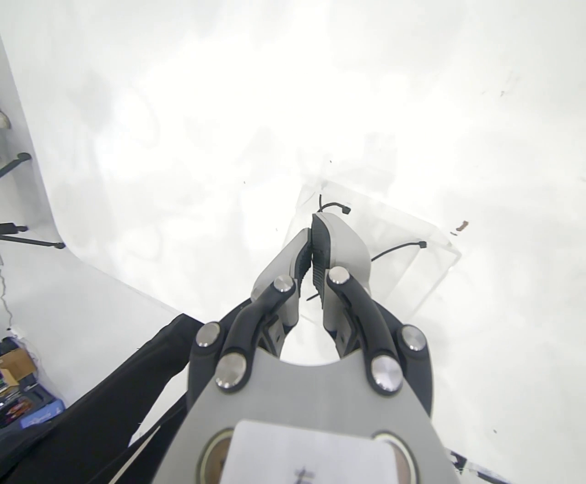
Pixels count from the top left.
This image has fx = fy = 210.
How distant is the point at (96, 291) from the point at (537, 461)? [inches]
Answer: 95.3 in
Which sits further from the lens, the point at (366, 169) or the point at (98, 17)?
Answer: the point at (98, 17)
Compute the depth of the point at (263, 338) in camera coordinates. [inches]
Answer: 2.8 in
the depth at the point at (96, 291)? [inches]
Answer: 64.1 in
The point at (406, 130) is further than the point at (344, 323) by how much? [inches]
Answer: 2.0 in
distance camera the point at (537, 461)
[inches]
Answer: 6.7 in
